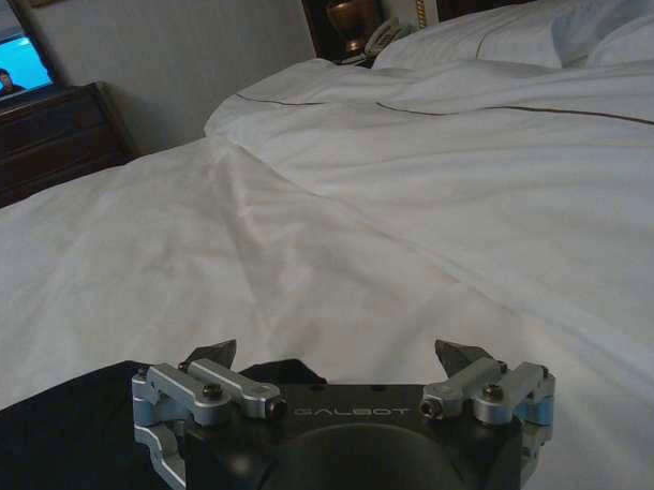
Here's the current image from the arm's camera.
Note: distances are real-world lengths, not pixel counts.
Operator: How long would a straight line from the spot at pixel (538, 488) to the spot at pixel (256, 9) be? A rough figure will do. Write numbers in words.
Robot: three hundred forty-seven centimetres
Operator: Please report the distance between the lens and the spot at pixel (420, 258). A rough figure will do. Write numbers in words.
Robot: forty-one centimetres
Operator: The spot at pixel (207, 32) and the spot at pixel (608, 278): distance? A rough figure will do. Write numbers in words.
Robot: three hundred thirty-four centimetres
